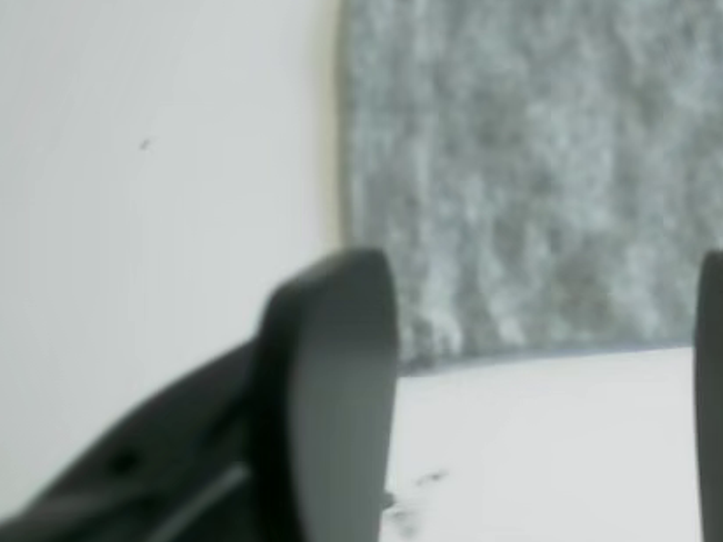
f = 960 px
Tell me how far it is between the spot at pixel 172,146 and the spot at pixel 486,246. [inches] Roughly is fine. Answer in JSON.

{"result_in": 4}

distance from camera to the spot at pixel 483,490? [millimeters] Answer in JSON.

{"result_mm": 210}

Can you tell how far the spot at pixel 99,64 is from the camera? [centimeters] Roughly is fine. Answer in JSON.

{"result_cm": 30}

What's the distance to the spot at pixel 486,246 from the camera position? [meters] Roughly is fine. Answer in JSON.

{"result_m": 0.23}

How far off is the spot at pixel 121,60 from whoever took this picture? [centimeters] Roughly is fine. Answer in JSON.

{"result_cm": 29}

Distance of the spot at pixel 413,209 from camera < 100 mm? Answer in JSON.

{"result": false}

